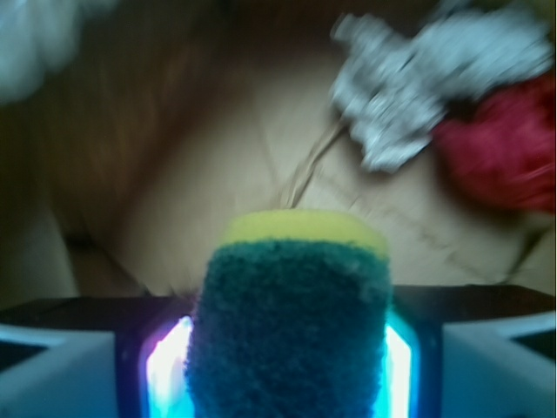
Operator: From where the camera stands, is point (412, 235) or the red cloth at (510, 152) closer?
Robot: red cloth at (510, 152)
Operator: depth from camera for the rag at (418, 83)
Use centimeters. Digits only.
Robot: 10.4
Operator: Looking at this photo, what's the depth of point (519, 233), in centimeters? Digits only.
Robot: 12.6
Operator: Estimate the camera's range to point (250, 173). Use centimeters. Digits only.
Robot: 15.1
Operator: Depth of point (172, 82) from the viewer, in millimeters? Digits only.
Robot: 164
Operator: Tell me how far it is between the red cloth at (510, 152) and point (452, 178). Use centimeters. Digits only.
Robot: 4.2
